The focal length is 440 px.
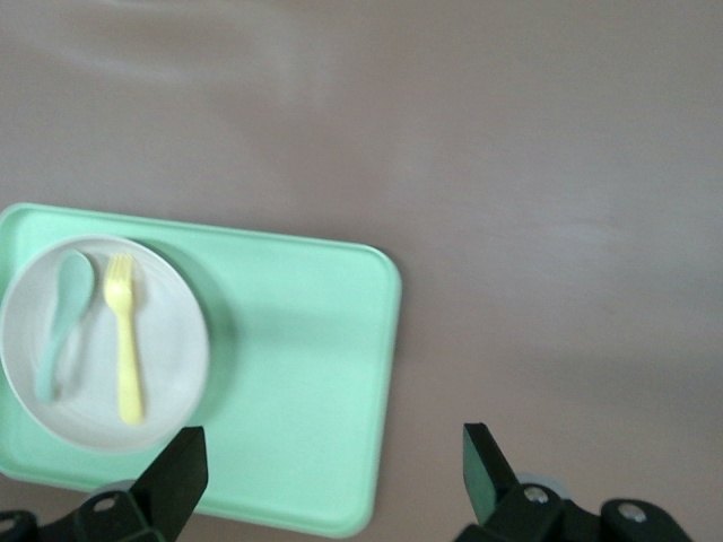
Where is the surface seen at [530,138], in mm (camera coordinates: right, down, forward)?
(137, -111, 359)

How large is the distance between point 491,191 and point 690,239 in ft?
0.542

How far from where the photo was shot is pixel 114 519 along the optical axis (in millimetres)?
97

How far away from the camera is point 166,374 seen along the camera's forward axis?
1.329 ft

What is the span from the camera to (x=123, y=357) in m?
0.403

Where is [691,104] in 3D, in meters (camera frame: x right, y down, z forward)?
(0.261, -0.134, 0.344)

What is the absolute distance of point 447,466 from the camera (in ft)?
1.283

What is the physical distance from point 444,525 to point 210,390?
0.814 ft

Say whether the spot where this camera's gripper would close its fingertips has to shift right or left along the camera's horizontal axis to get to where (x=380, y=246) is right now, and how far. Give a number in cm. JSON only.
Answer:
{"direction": "right", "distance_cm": 2.5}

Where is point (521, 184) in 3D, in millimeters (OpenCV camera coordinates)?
(131, -74, 363)

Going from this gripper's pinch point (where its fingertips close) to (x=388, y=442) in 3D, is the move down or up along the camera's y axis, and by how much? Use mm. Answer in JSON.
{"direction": "down", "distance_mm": 94}

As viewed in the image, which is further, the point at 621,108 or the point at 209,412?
the point at 209,412

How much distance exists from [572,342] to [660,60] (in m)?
0.237

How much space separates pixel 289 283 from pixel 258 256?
3.7cm

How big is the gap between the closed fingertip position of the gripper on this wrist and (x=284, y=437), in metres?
0.263

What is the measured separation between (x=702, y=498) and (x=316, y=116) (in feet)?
1.522

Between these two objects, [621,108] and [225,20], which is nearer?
[621,108]

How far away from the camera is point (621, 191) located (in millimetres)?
356

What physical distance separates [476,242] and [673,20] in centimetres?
22.9

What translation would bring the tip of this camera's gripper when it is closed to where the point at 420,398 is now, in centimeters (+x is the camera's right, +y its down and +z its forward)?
(6.1, 5.2, 22.4)

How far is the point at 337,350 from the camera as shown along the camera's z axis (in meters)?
0.390

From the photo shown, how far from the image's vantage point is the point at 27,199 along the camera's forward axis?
411 millimetres

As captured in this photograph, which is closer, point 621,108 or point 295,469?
point 621,108

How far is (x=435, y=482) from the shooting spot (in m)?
0.394

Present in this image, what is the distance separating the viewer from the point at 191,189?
39.3 centimetres
